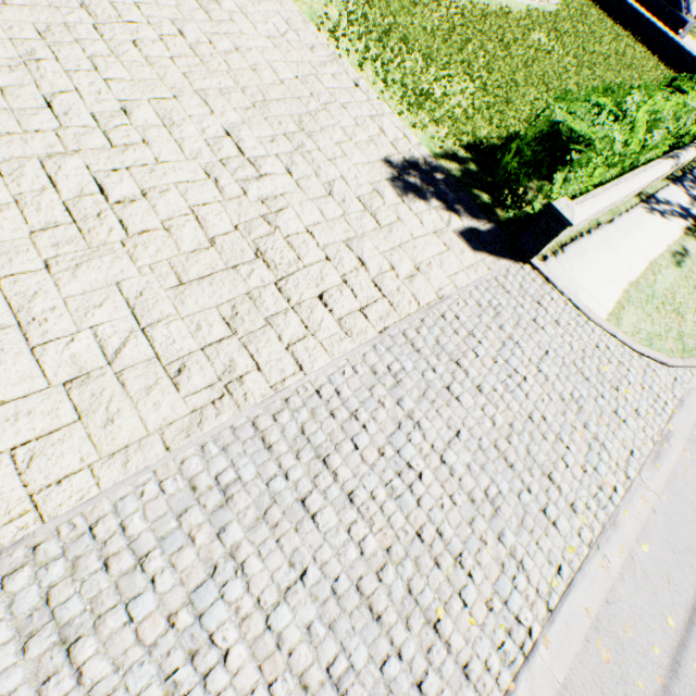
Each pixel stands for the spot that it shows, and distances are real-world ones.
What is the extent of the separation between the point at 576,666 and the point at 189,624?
351 centimetres

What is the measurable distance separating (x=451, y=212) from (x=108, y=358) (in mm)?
5334

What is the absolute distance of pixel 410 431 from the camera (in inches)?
148

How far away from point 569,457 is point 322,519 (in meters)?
3.20

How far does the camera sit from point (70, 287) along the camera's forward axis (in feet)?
11.0

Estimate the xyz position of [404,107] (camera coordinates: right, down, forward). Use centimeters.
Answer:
(110, -475, 686)

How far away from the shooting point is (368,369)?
398cm

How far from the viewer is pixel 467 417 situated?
407 centimetres

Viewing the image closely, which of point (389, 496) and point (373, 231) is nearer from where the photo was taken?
point (389, 496)

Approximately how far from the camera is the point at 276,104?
223 inches

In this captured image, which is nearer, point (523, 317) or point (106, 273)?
point (106, 273)

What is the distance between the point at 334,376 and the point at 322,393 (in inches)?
9.5

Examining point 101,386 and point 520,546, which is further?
point 520,546

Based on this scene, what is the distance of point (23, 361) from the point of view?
2953 mm

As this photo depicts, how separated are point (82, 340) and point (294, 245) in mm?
2497

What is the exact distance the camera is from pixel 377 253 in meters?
4.88

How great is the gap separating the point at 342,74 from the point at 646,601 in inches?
363

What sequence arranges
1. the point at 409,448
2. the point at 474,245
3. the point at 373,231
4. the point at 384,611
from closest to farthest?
the point at 384,611, the point at 409,448, the point at 373,231, the point at 474,245

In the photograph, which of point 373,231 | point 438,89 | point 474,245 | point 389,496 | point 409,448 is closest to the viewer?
point 389,496

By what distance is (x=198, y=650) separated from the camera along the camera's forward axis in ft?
8.09

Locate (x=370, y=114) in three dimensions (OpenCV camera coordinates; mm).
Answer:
(411, -4305, 6422)

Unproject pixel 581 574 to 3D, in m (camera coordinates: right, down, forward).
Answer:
(2.46, 2.39, 3.67)

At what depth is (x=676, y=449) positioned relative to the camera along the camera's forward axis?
5.00m
